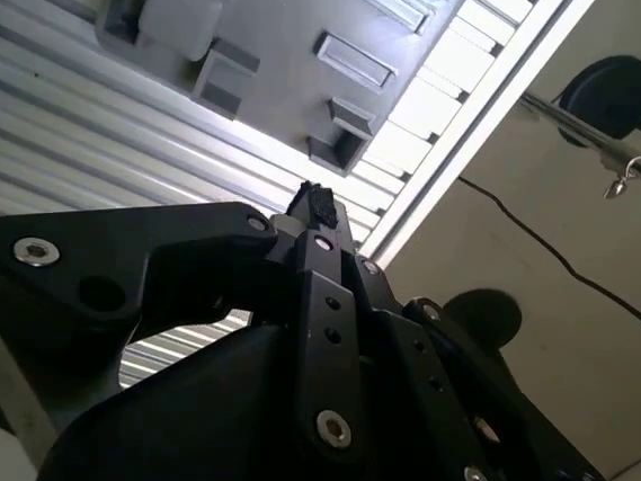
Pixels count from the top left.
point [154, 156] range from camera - 36 centimetres
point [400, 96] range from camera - 34 centimetres
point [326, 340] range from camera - 8 centimetres
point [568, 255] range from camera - 147 centimetres
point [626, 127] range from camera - 119 centimetres
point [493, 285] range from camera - 151 centimetres
